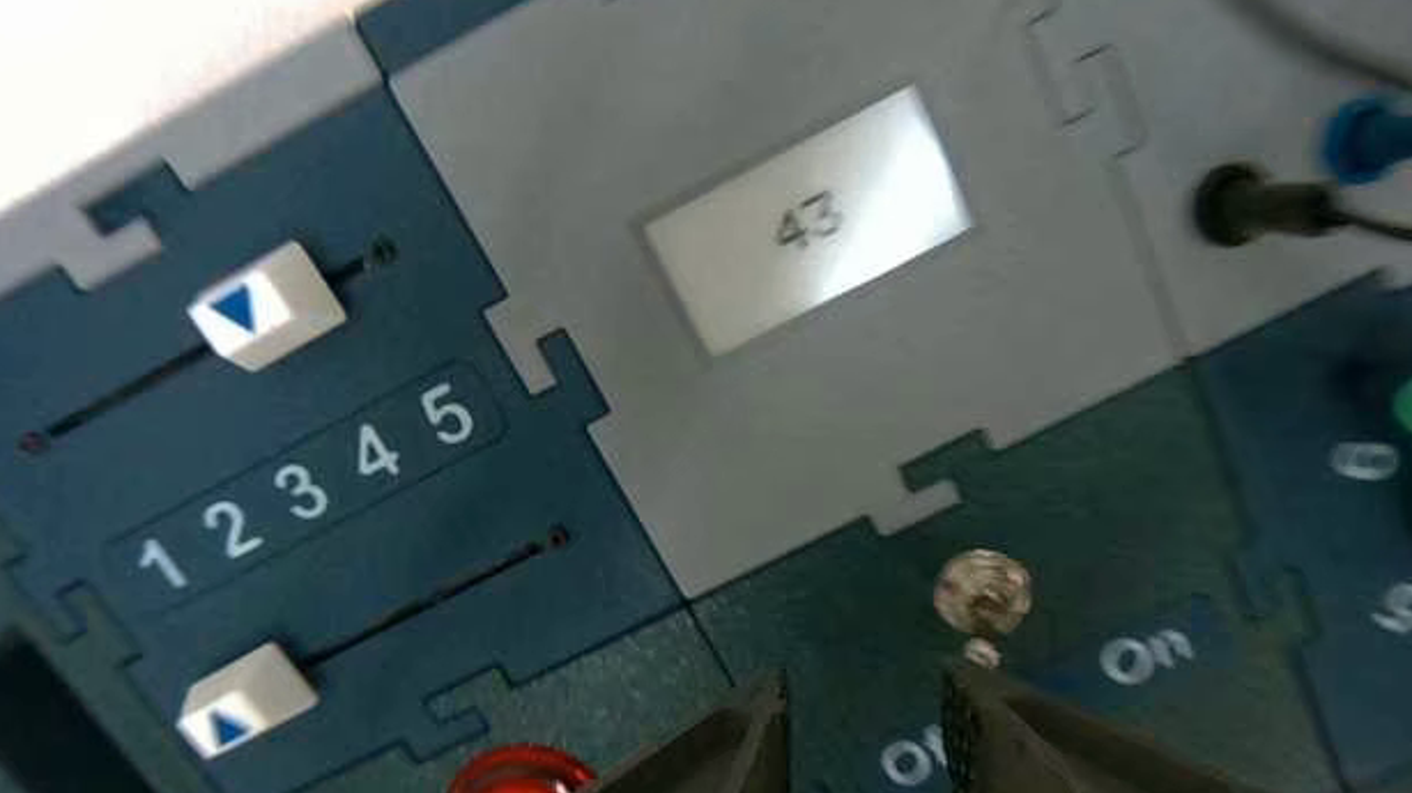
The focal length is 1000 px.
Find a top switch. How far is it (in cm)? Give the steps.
Position in the image: (265, 309)
Endpoints: (210, 343), (323, 277)
Size in the image = sqrt((323 - 210)**2 + (343 - 277)**2) = 131 px
True size ~ 1.9 cm
Depth = focal length * true size / size in the image = 1000 * 1.9 / 131 = 14.5 cm
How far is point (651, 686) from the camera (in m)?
0.189
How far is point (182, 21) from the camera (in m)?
0.151
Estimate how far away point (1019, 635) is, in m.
0.189
